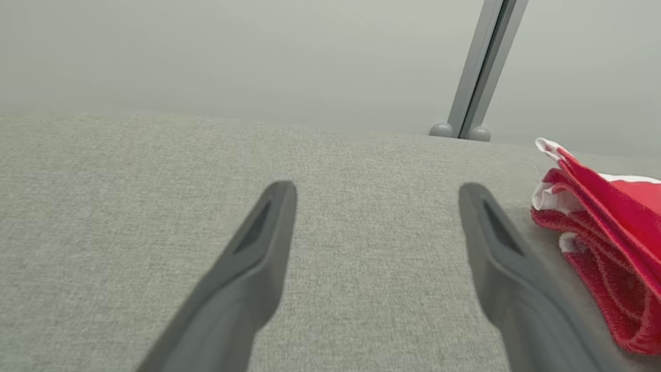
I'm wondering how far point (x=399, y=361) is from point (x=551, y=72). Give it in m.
Just about 0.629 m.
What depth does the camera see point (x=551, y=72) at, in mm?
It's roughly 665 mm from the lens.
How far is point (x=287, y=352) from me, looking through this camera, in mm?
About 208 mm from the camera.
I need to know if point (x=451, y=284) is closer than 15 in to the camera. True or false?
True.
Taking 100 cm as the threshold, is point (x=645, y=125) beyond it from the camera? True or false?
False.
